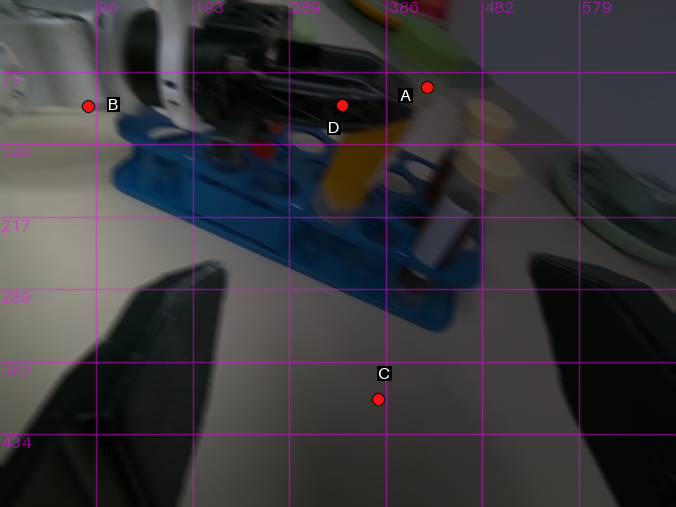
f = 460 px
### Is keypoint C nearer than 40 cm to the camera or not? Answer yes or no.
yes

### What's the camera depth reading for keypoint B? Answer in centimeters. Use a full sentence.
The z-distance from the camera to keypoint B is 23.0 cm.

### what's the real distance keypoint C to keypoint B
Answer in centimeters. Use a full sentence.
The direct distance between keypoint C and keypoint B works out to 21.4 cm.

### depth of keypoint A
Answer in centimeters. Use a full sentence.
The range from the camera to keypoint A is 21.9 cm.

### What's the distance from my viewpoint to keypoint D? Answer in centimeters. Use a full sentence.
The z-distance from the camera to keypoint D is 21.3 cm.

